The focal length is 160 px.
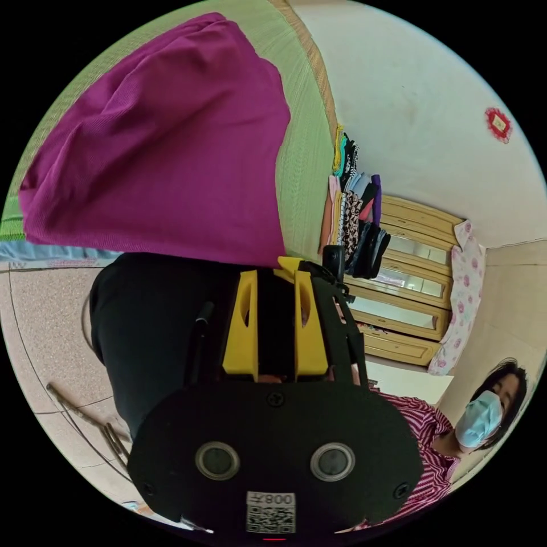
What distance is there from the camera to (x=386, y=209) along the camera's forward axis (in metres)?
1.57

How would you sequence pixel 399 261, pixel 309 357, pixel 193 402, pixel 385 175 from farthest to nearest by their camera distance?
pixel 399 261 → pixel 385 175 → pixel 309 357 → pixel 193 402

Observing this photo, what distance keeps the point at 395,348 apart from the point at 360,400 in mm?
2288

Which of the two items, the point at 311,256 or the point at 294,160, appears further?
the point at 311,256

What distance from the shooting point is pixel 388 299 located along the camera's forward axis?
164.5cm

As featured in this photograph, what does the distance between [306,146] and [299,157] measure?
0.289ft

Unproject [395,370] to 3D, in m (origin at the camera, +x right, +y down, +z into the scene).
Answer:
(1.530, 1.164, 1.486)

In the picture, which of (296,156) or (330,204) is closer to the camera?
(296,156)

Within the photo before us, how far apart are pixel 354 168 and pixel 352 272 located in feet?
2.83

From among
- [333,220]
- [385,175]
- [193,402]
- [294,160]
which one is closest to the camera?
[193,402]

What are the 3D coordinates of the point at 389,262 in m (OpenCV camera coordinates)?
(1.362, -0.193, 1.624)

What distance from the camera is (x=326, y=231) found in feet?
2.86

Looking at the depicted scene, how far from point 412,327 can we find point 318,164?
6.615ft

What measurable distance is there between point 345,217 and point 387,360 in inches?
78.09

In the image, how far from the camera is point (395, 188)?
1385 millimetres

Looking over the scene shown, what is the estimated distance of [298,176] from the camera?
41.1 centimetres

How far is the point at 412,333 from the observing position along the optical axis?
1.45 m

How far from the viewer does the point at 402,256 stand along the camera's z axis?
1.55 m

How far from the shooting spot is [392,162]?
99.6 centimetres

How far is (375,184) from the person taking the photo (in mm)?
1228

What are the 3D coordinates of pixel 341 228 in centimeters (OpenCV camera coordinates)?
(37.0, -27.8, 82.7)

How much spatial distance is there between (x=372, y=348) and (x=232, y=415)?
2.25 meters

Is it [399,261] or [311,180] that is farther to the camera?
[399,261]
